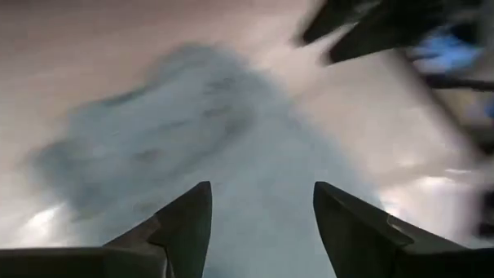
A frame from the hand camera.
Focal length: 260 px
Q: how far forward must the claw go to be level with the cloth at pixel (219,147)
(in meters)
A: ~0.187 m
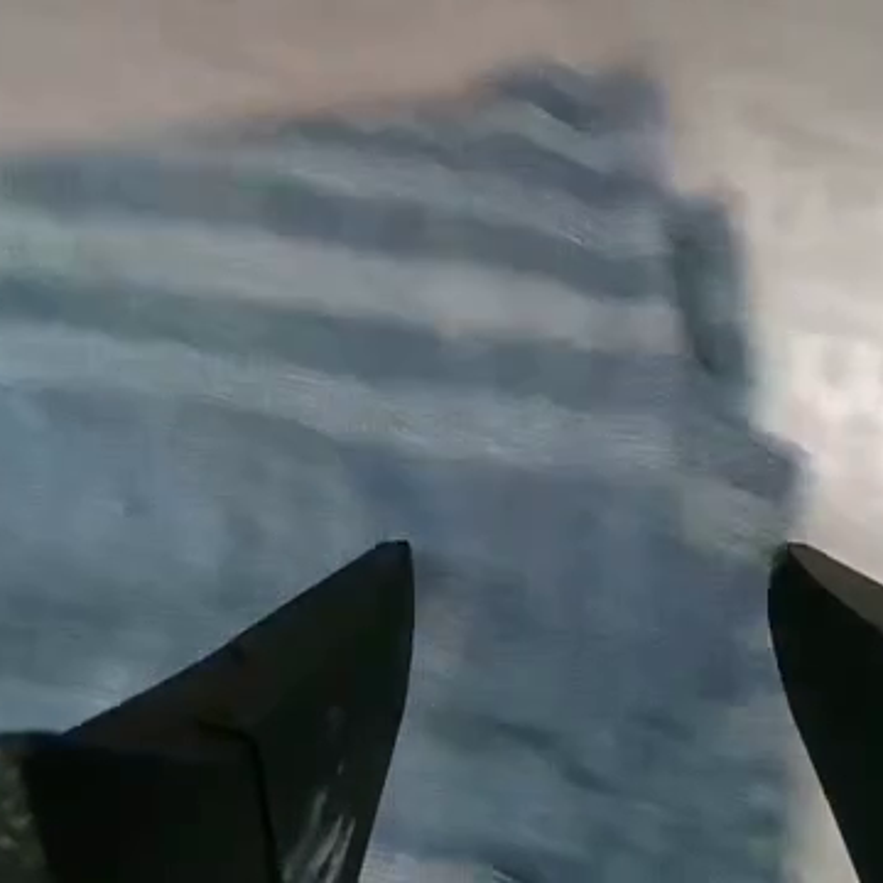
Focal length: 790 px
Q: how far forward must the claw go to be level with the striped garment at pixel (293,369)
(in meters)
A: ~0.038 m
